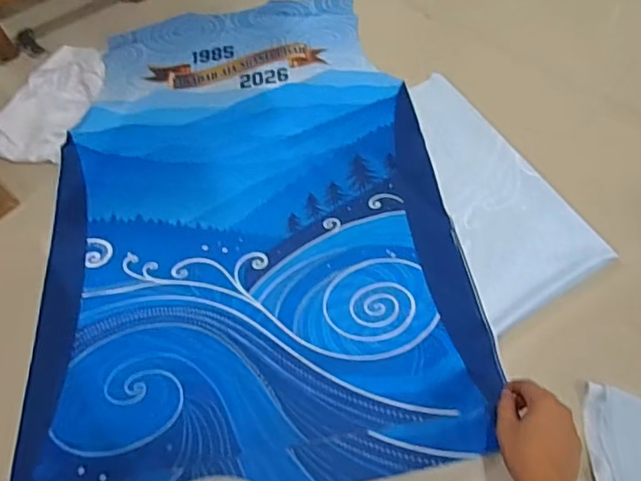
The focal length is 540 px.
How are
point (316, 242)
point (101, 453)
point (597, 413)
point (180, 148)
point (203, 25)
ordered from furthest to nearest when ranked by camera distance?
point (203, 25), point (180, 148), point (316, 242), point (101, 453), point (597, 413)

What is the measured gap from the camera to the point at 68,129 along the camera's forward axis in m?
0.960

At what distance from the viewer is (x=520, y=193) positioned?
0.797 meters

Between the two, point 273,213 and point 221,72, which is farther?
point 221,72

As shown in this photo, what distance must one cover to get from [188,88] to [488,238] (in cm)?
61.5

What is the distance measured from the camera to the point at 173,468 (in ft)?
2.256

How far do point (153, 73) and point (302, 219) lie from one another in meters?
0.454

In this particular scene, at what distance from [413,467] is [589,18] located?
0.998 m

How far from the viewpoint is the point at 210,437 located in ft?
2.289

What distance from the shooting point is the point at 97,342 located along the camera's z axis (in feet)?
2.558

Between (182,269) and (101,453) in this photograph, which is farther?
(182,269)

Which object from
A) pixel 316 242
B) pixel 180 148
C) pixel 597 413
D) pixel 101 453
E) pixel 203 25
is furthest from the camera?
pixel 203 25

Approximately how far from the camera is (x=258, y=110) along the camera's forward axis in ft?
3.184

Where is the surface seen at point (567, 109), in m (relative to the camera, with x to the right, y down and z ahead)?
(0.491, -0.261, 1.013)

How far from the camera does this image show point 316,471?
26.39 inches

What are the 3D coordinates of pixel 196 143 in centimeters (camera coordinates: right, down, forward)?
(-21.4, -17.0, 94.5)

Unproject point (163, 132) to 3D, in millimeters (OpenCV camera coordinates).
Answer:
(-274, -193, 962)

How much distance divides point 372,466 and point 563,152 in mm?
693

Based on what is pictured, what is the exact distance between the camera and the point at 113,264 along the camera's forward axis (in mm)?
838

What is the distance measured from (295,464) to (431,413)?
0.174 metres

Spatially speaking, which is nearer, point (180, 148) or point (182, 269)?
point (182, 269)

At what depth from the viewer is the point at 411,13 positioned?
1.119 meters
